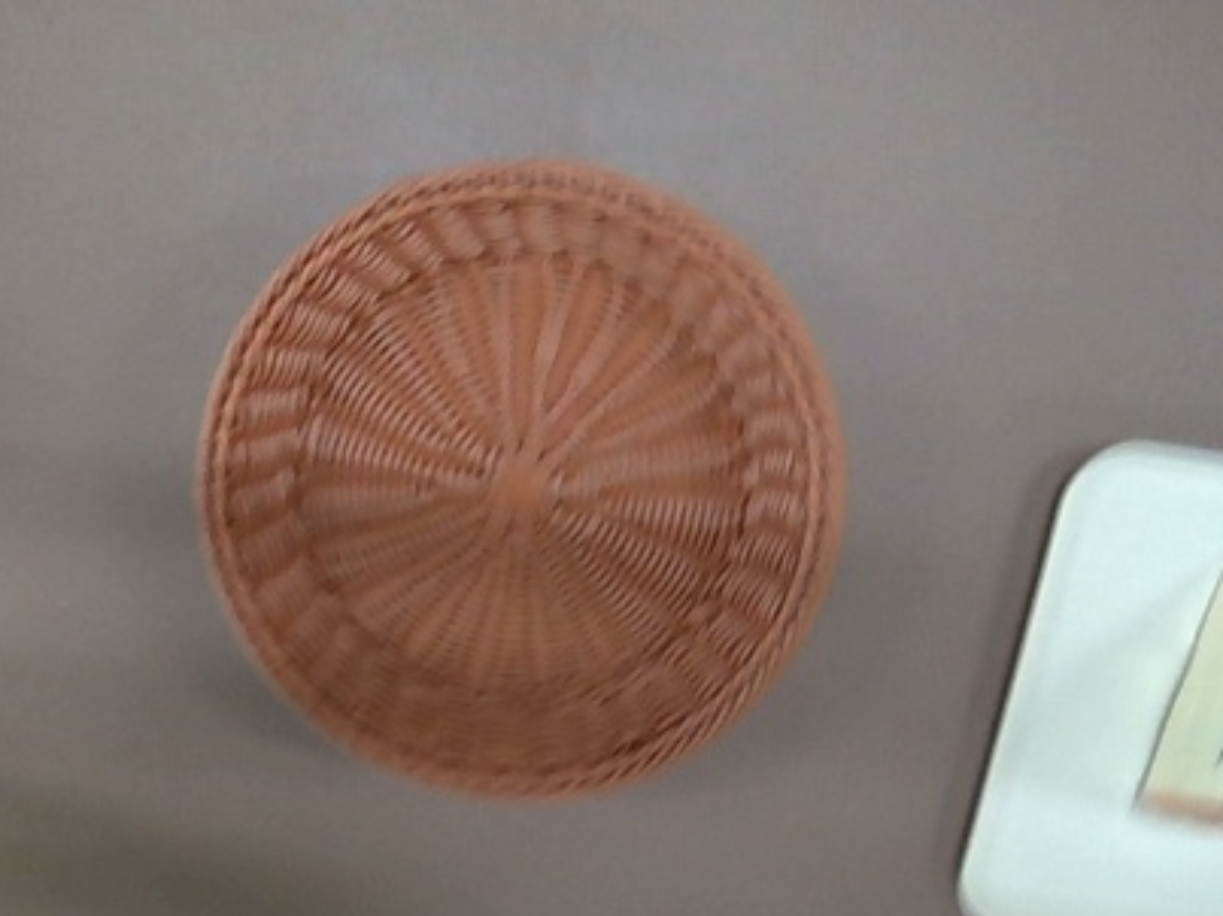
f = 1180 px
Prompt: If the tray at [1100, 768] were pushed directly away from the centre of the photo, which way would it move in the image, right or left?
Response: right

Prompt: If you push the tray at [1100, 768] toward the centre of the photo, on which side of it are you, right or left?
Response: right

